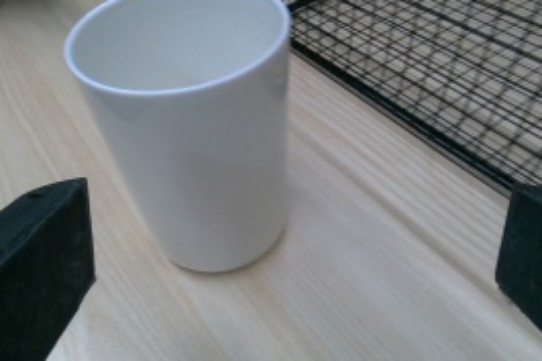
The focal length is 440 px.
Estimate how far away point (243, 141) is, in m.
0.14
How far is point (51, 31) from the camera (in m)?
0.36
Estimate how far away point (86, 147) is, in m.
0.26
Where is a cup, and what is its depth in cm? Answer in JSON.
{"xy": [190, 123], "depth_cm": 12.8}
